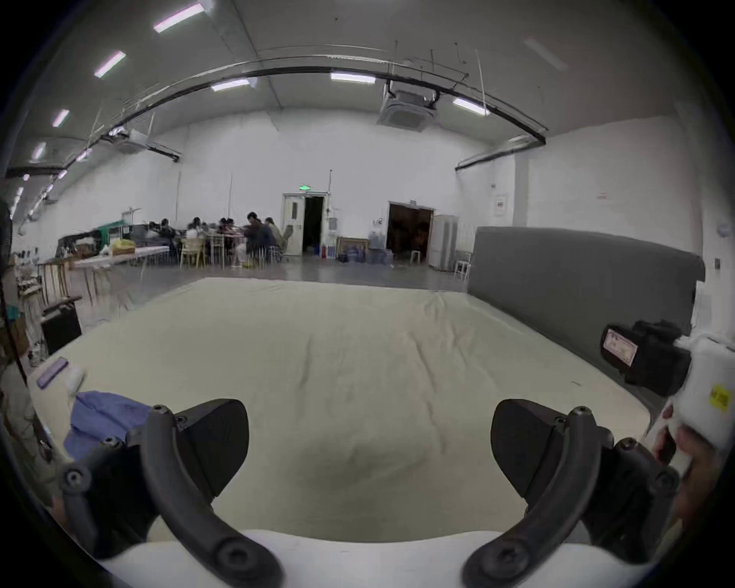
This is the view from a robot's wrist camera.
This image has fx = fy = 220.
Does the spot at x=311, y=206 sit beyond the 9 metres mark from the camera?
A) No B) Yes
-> A)
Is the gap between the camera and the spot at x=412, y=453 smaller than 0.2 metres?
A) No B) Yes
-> A)
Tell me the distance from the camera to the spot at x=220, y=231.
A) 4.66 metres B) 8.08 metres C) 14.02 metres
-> A)
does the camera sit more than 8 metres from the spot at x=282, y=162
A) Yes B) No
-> B)
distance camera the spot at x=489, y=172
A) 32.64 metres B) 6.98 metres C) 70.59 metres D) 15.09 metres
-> B)
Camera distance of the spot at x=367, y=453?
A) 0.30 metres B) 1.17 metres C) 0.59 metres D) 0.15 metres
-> A)
